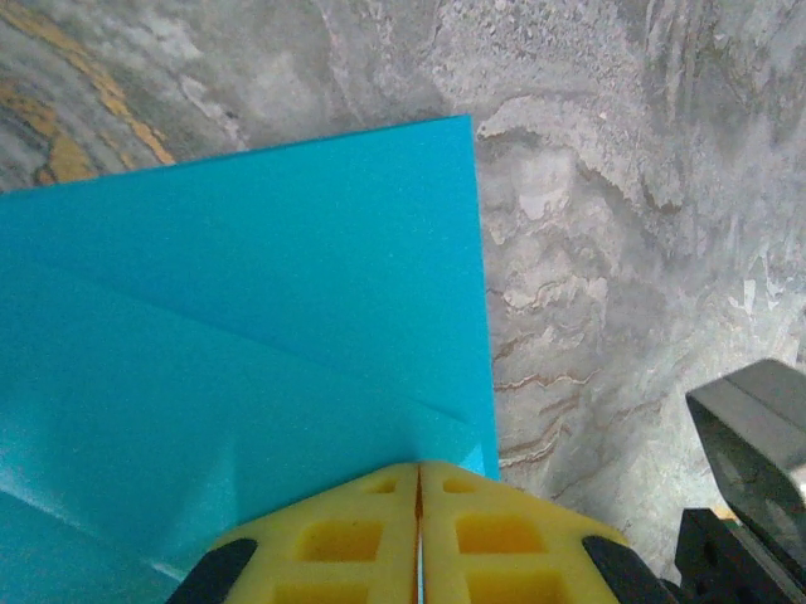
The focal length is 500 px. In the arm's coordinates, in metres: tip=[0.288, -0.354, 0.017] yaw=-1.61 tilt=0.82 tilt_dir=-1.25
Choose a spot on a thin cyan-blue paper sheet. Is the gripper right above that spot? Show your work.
Thin cyan-blue paper sheet: pixel (242, 332)
Where the gripper would land: (403, 481)
Gap right in the image ≈ -0.031 m
Gap up in the image ≈ 0.036 m
Image right, in the arm's axes = (cos(yaw), sin(yaw)) = (cos(-1.61), sin(-1.61)) = (-0.039, -0.999)
Image up, in the arm's axes = (-sin(yaw), cos(yaw)) = (0.999, -0.039)
Move = gap right × image right + gap up × image up = -0.031 × (-0.039, -0.999) + 0.036 × (0.999, -0.039) = (0.037, 0.030) m
New position = tip + move = (0.288, -0.354) + (0.037, 0.030) = (0.325, -0.324) m
Distance to move = √(0.037² + 0.030²) = 0.048 m
Lined up (within 0.02 m)? 0.048 ≥ 0.02, so no
